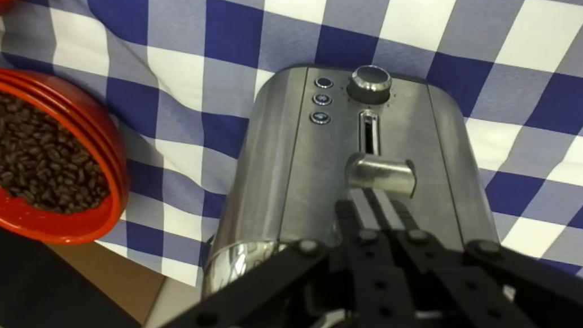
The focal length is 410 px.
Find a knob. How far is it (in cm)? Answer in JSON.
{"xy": [371, 82], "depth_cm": 25.1}
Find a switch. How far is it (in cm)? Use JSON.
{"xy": [382, 175], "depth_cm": 17.9}
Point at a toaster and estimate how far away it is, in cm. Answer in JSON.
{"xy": [323, 176], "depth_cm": 20.9}
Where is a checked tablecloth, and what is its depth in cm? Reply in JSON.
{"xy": [419, 9], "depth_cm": 27.1}
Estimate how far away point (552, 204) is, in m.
0.35
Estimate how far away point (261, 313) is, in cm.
9.7
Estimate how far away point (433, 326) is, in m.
0.09
